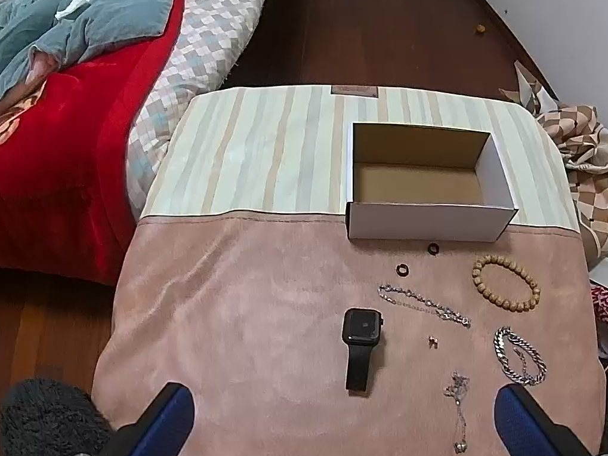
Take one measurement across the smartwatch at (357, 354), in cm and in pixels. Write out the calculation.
Actual size ≈ 7.5 cm
Endpoints: (353, 391), (364, 309)
Size in the image = sqrt((364 - 353)^2 + (391 - 309)^2) = 83 px
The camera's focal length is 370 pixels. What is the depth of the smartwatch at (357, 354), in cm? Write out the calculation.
Distance = focal length * actual size / size in the image = 370 * 7.5 / 83 = 33.4 cm
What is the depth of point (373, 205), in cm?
34.9
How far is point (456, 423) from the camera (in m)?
0.32
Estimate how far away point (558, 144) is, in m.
0.74
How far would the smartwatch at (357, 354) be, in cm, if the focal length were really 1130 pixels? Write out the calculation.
Distance = focal length * actual size / size in the image = 1130 * 7.5 / 83 = 102.1 cm
